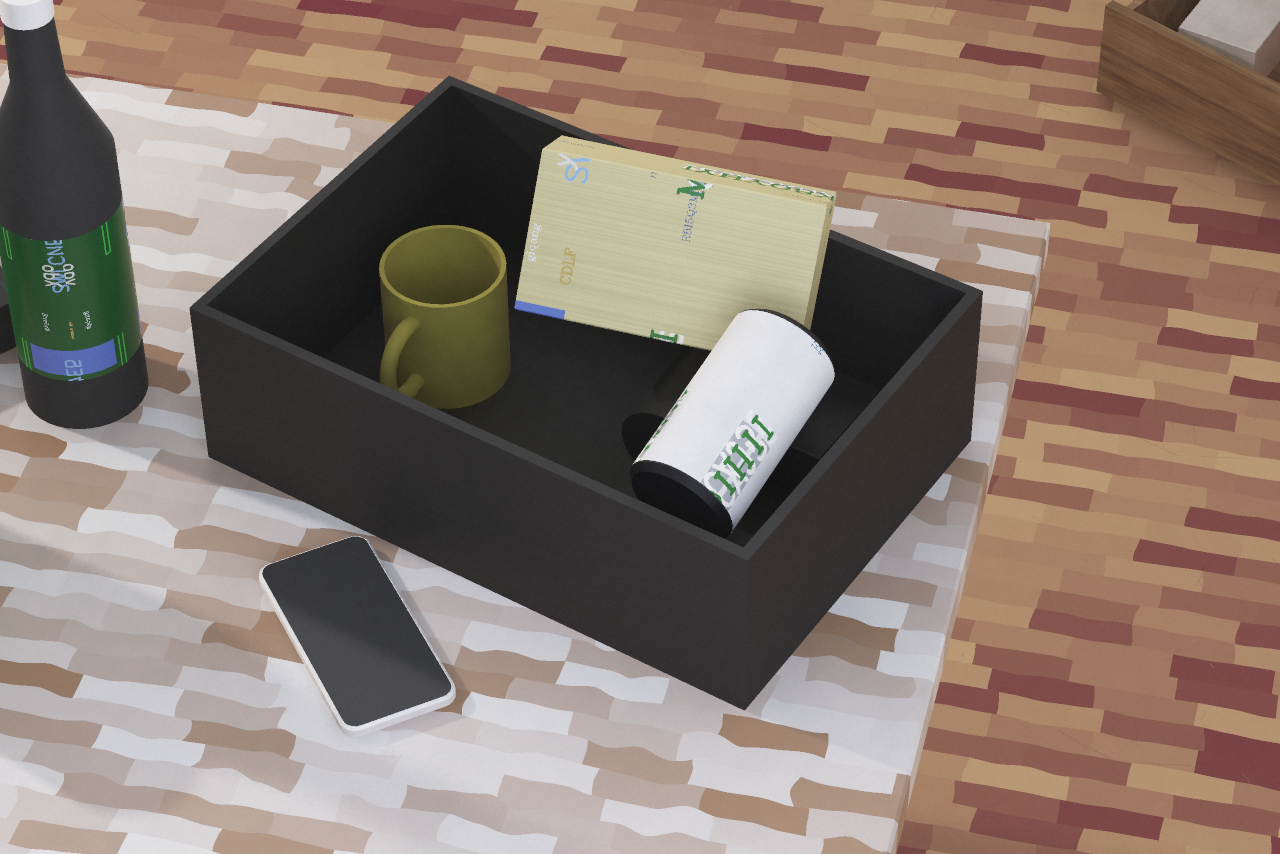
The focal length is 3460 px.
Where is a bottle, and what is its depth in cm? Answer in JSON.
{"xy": [64, 237], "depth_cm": 200.3}
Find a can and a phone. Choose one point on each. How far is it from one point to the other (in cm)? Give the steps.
Can: pixel (734, 421), depth ≈ 189.4 cm
Phone: pixel (356, 636), depth ≈ 196.8 cm
Gap across the image ≈ 24.5 cm
Depth gap = 196.8 - 189.4 = 7.4 cm
Total distance = sqrt(gap across the image^2 + depth gap^2) = sqrt(24.5^2 + 7.4^2) = 25.6 cm
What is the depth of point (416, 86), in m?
3.463
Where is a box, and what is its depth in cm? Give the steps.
Position in the image: (668, 243)
Edge pixels: (530, 221), (819, 280)
Size in the image = sqrt((819 - 530)^2 + (280 - 221)^2) = 295 px
Physical size ≈ 16.9 cm
Distance from the camera = focal length * physical size / size in the image = 3460 * 16.9 / 295 = 198.2 cm
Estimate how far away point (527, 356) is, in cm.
214.7
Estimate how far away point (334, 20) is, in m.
3.544
